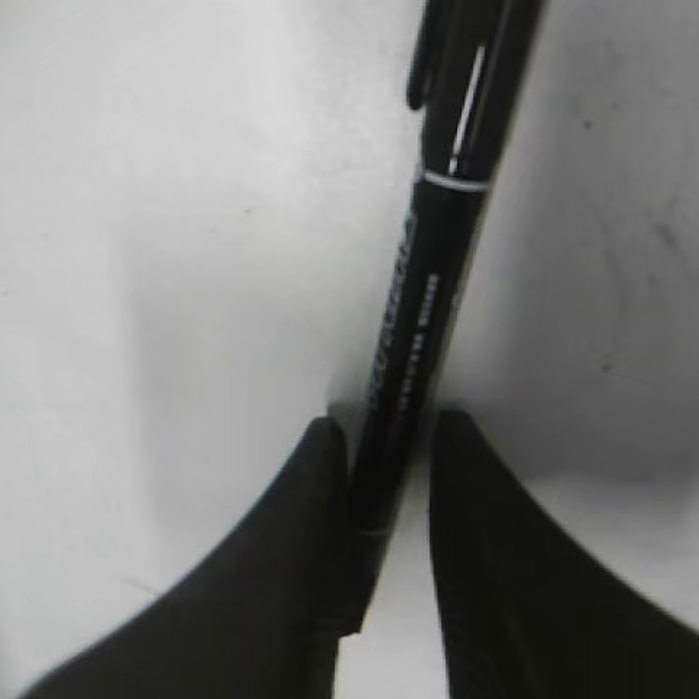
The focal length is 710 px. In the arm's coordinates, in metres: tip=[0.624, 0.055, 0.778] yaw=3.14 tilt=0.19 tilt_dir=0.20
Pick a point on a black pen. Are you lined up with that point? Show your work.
Black pen: at (474, 42)
Spot straight below the gripper: (389, 472)
Error right in the picture ≈ 0.010 m
Error up in the picture ≈ 0.068 m
Picture right, in the arm's axes = (cos(yaw), sin(yaw)) = (cos(3.14), sin(3.14)) = (-1.000, 0.002)
Picture up, in the arm's axes = (-sin(yaw), cos(yaw)) = (-0.002, -1.000)
Move = error right · picture right + error up · picture up = 0.010 · (-1.000, 0.002) + 0.068 · (-0.002, -1.000) = (-0.010, -0.068) m
New position = tip + move = (0.624, 0.055) + (-0.010, -0.068) = (0.614, -0.013) m
Distance to move = √((-0.010)² + (-0.068)²) = 0.069 m
Lined up (within 0.02 m)? 0.069 ≥ 0.02, so no
